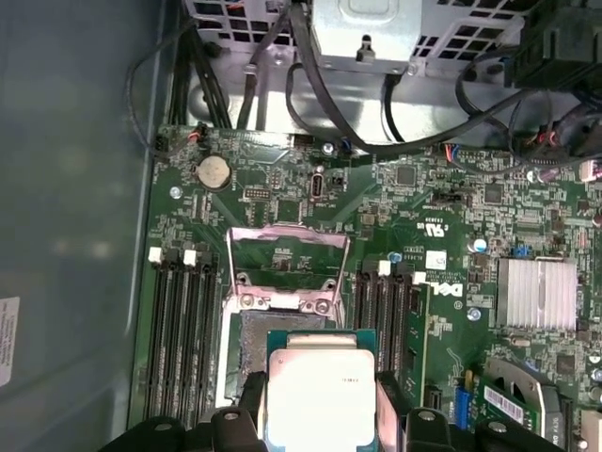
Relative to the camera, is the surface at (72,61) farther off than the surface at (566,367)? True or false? False.
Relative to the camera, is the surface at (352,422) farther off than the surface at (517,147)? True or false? False.
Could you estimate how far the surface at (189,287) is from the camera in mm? 233 mm.
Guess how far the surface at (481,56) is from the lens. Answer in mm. 239 mm.
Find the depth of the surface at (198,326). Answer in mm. 233 mm.
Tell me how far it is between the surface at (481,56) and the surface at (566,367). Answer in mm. 209 mm.
